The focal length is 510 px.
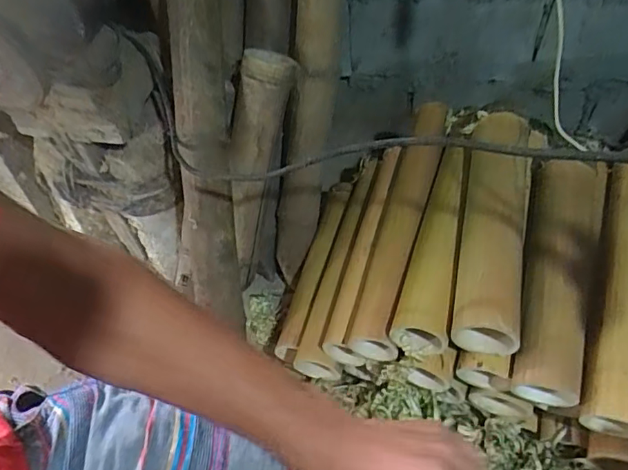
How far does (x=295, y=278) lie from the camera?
3.103 feet

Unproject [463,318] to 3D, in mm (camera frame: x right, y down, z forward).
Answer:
(167, 93, 566)

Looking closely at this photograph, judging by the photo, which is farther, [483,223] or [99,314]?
[483,223]

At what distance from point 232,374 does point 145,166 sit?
20.31 inches

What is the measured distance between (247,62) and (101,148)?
26.2 centimetres

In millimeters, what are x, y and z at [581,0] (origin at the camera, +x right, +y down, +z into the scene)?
(519, -456, 987)

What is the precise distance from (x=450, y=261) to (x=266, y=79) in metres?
0.34

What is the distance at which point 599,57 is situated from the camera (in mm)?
1062

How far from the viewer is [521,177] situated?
0.67 meters

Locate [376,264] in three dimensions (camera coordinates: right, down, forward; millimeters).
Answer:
(90, 42, 736)

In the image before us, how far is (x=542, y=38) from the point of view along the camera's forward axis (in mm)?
1048

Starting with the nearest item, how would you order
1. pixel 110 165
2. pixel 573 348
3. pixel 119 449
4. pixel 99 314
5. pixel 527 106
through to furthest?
1. pixel 99 314
2. pixel 119 449
3. pixel 573 348
4. pixel 110 165
5. pixel 527 106

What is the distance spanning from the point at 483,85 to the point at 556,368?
28.80 inches

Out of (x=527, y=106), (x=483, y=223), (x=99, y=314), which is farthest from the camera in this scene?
(x=527, y=106)

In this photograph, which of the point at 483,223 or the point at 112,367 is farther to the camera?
the point at 483,223

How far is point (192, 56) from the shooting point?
0.63m

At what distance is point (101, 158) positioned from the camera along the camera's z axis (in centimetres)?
76.0

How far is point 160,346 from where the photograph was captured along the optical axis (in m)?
0.34

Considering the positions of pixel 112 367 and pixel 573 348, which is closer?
pixel 112 367

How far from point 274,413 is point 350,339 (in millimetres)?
342

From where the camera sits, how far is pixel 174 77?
0.66m

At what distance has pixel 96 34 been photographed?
646 mm

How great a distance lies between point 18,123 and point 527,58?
967mm
